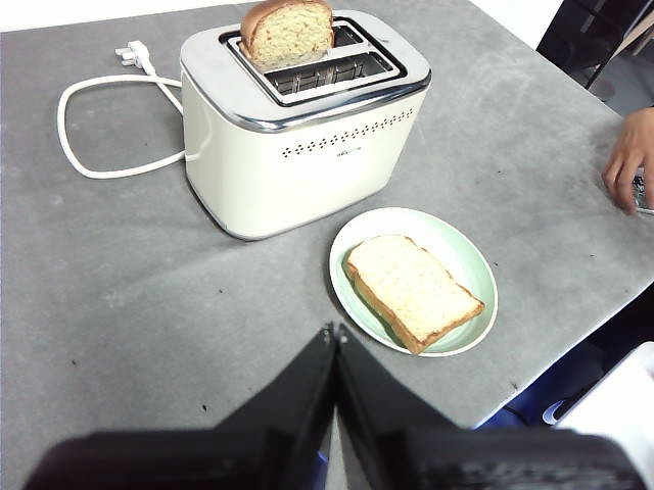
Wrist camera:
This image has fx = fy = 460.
If the arm on the image's left takes whichever of the two is further left, which does it take, the toaster seen at column 289, row 145 or the bread seen at column 399, row 278? The toaster
If one person said the bread seen at column 399, row 278 is left of the toaster seen at column 289, row 145 and another said the toaster seen at column 289, row 145 is left of the bread seen at column 399, row 278, which claim would be right, the first claim or the second claim? The second claim
